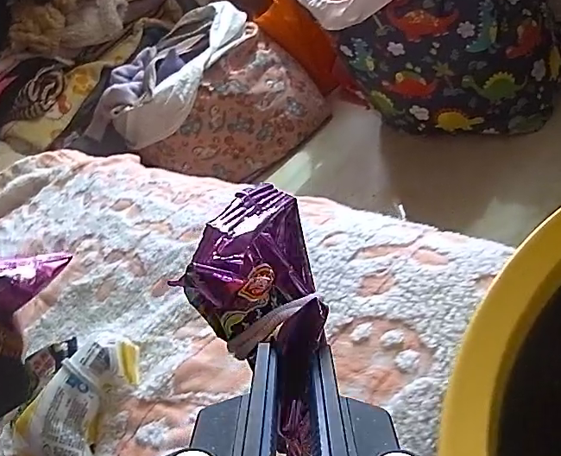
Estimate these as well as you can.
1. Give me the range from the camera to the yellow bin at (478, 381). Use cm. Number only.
18.5
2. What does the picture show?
A gripper holds a crumpled, shiny wrapper above a fluffy patterned blanket, with fabric bags and clothes in the background.
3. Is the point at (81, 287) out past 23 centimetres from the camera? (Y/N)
Y.
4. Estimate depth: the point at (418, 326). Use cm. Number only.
25.4
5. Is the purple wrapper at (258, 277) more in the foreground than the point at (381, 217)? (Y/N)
Y.
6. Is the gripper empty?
No, it's holding a wrapper.
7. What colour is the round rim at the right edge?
The round rim is yellow.
